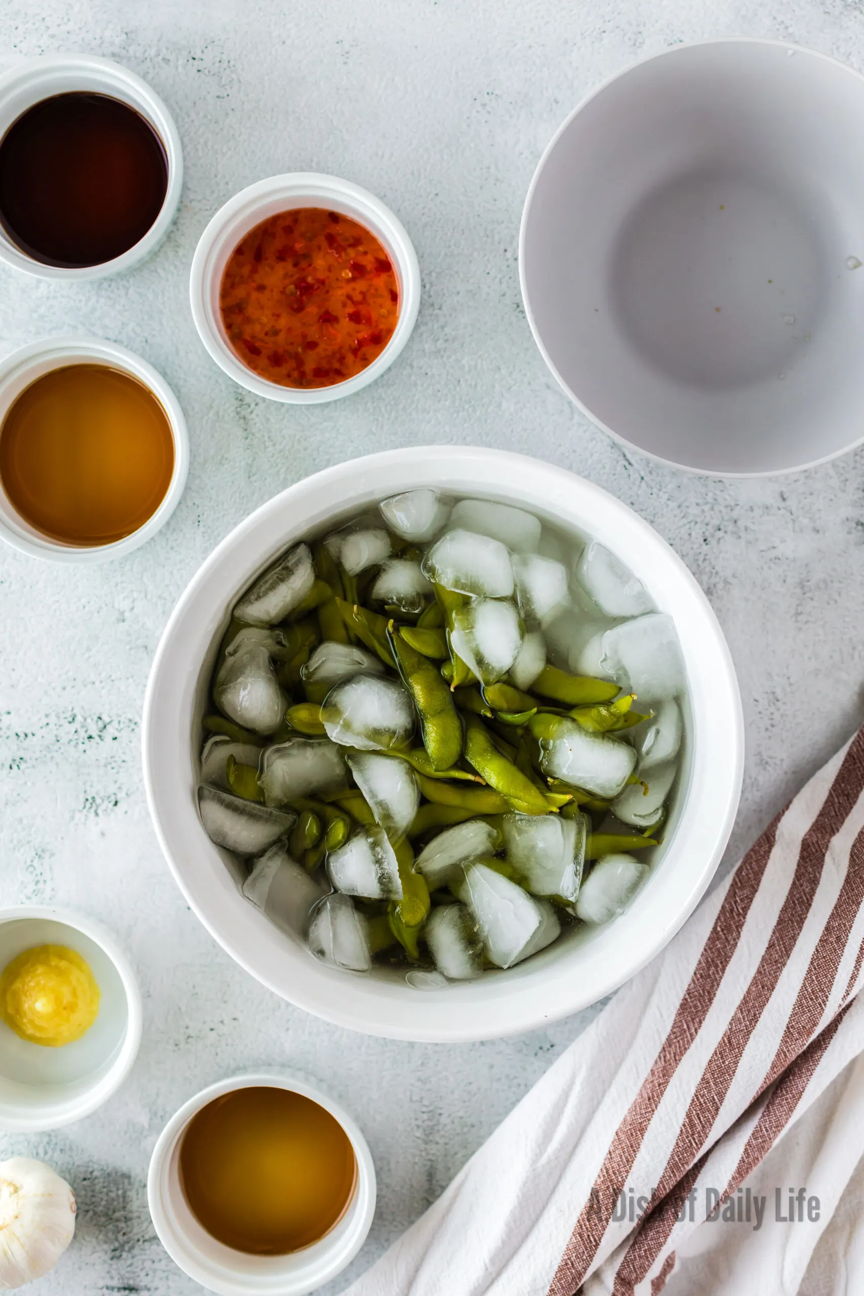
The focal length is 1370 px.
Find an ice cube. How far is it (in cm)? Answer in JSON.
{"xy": [505, 915], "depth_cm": 51.7}
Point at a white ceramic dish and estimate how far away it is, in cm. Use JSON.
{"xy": [562, 959], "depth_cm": 51.1}
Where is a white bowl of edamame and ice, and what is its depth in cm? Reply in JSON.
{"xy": [443, 741], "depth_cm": 51.8}
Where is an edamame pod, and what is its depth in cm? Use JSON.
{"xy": [429, 702], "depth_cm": 51.9}
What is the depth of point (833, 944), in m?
0.569
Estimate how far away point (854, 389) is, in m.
0.566
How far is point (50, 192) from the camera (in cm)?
58.5
